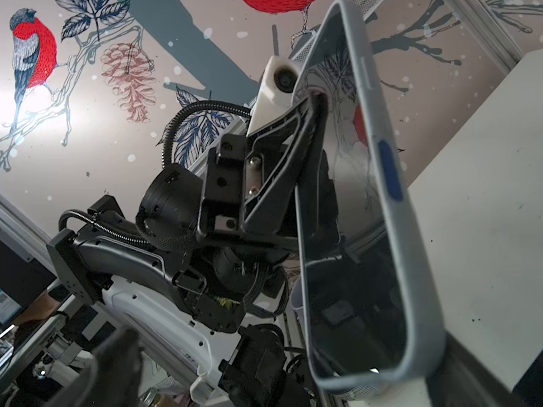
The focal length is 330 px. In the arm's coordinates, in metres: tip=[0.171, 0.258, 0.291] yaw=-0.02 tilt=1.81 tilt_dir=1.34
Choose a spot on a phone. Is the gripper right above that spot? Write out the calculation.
Phone: at (375, 333)
Going straight down, the gripper lands: below the image
Gap right in the image ≈ 0.022 m
Gap up in the image ≈ -0.001 m
Image right, in the arm's axes = (cos(yaw), sin(yaw)) = (cos(-0.02), sin(-0.02)) = (1.000, -0.020)
Image up, in the arm's axes = (-sin(yaw), cos(yaw)) = (0.020, 1.000)
Move = gap right × image right + gap up × image up = 0.022 × (1.000, -0.020) + (-0.001) × (0.020, 1.000) = (0.022, -0.001) m
New position = tip + move = (0.171, 0.258) + (0.022, -0.001) = (0.193, 0.257) m
Distance to move = √(0.022² + (-0.001)²) = 0.022 m
Lined up (within 0.02 m)? 0.022 ≥ 0.02, so no
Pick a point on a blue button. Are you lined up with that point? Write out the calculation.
Blue button: at (391, 179)
Going straight down, the gripper lands: below the image
Gap right in the image ≈ 0.053 m
Gap up in the image ≈ 0.012 m
Image right, in the arm's axes = (cos(yaw), sin(yaw)) = (cos(-0.02), sin(-0.02)) = (1.000, -0.020)
Image up, in the arm's axes = (-sin(yaw), cos(yaw)) = (0.020, 1.000)
Move = gap right × image right + gap up × image up = 0.053 × (1.000, -0.020) + 0.012 × (0.020, 1.000) = (0.053, 0.011) m
New position = tip + move = (0.171, 0.258) + (0.053, 0.011) = (0.224, 0.269) m
Distance to move = √(0.053² + 0.011²) = 0.054 m
Lined up (within 0.02 m)? 0.054 ≥ 0.02, so no
